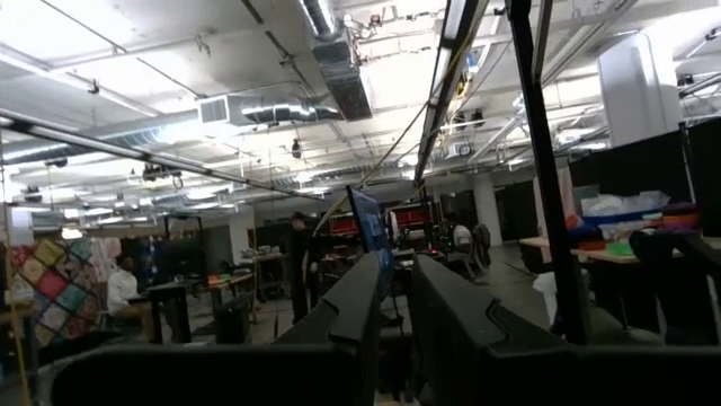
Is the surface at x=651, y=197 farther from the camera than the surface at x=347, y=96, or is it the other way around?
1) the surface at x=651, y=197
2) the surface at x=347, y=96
2
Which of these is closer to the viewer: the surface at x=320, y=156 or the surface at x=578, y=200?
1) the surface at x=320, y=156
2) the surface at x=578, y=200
2
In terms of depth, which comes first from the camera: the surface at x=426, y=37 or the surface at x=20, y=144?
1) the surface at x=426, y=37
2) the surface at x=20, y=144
1
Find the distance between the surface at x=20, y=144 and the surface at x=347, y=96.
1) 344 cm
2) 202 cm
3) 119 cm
1
